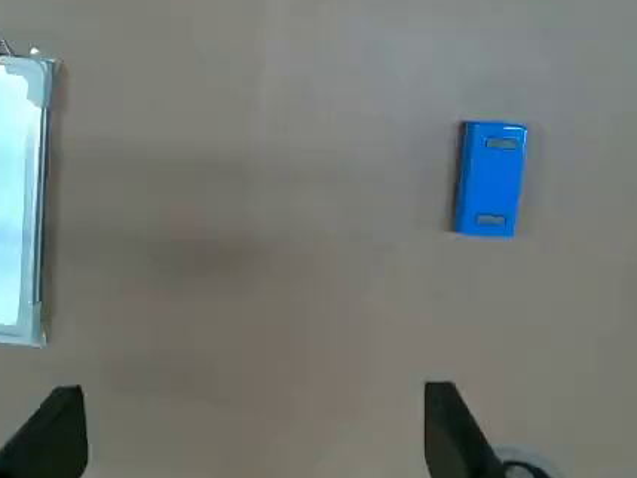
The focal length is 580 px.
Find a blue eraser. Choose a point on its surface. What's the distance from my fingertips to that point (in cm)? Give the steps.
Where the fingertips would meet: at (260, 386), depth ~ 15.6 cm
Blue eraser: at (492, 144), depth ~ 53.3 cm
Ahead = object depth - fingertip depth = 53.3 - 15.6 = 37.7 cm
Right of the fingertips ~ 19.5 cm
Down from the fingertips ~ -9.2 cm
Distance = sqrt(ahead**2 + right**2 + down**2) = sqrt(37.7**2 + 19.5**2 + (-9.2)**2) = 43.4 cm
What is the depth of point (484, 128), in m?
0.532
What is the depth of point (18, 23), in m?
0.568
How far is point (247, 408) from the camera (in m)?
0.613
